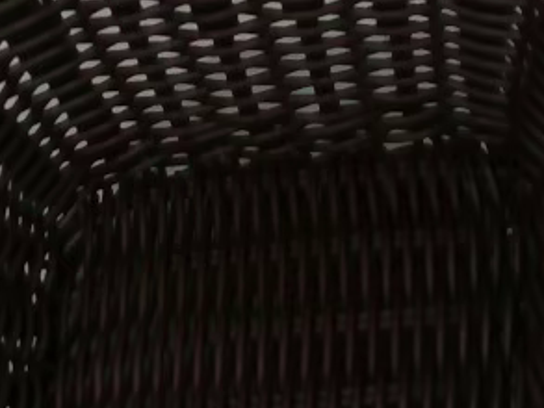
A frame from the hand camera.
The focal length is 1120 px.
How far does the spot at (342, 143) lie from the point of view of this shot in inches? Answer: 13.8
How far does the spot at (431, 273) lie from the point of view of this shot in inches? Answer: 12.9
How far does the spot at (49, 178) lie from the point of view of this shot in inches? Answer: 13.9
How far does the spot at (401, 178) lie from the point of view of this shot in inches? Answer: 13.7
How far does the spot at (310, 345) lie from the point of view of this shot in inches? Answer: 12.8
How far does the spot at (452, 6) lie from the point of view of this shot in inches? Answer: 11.7
